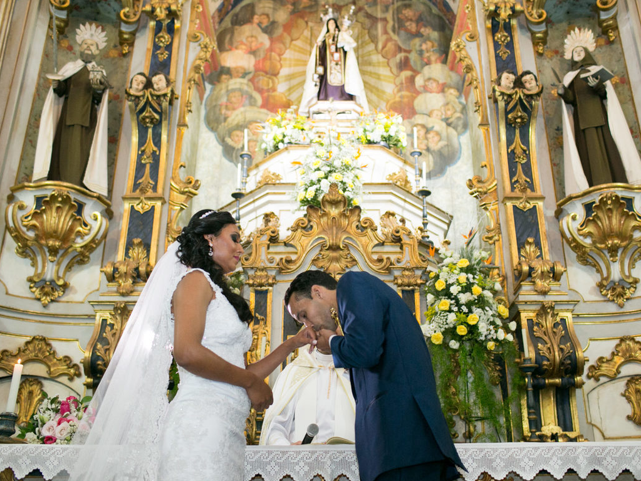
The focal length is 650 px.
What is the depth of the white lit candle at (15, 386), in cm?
406.1
